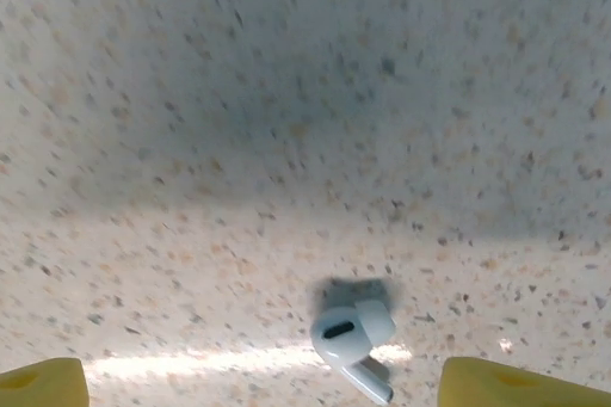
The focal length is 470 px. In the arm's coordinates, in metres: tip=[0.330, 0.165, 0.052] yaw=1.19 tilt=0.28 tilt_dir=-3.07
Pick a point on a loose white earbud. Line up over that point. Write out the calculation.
Loose white earbud: at (352, 337)
Spot straight below the gripper: (279, 300)
Offset right in the image ≈ 0.019 m
Offset up in the image ≈ -0.003 m
Image right, in the arm's axes = (cos(yaw), sin(yaw)) = (cos(1.19), sin(1.19)) = (0.372, 0.928)
Image up, in the arm's axes = (-sin(yaw), cos(yaw)) = (-0.928, 0.372)
Move = offset right · image right + offset up · image up = 0.019 · (0.372, 0.928) + (-0.003) · (-0.928, 0.372) = (0.010, 0.017) m
Target = tip + move = (0.330, 0.165) + (0.010, 0.017) = (0.340, 0.182) m
Distance to move = √(0.010² + 0.017²) = 0.01972 m
Lined up before the move (within 0.02 m)? 0.01972 < 0.02, so yes
